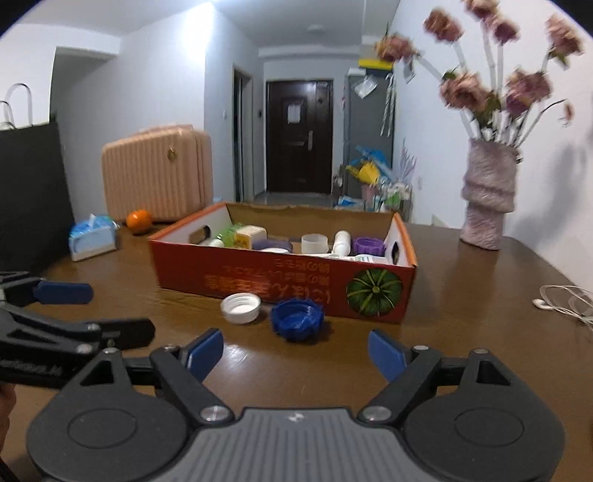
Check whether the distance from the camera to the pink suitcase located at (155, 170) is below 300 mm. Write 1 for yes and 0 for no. 0
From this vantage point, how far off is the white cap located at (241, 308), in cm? The camera is 29.8 cm from the white cap located at (241, 308).
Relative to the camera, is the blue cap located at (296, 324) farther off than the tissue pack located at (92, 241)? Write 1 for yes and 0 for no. 0
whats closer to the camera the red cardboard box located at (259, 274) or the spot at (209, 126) The red cardboard box located at (259, 274) is nearer the lens.
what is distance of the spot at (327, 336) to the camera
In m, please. Roughly 0.274 m.
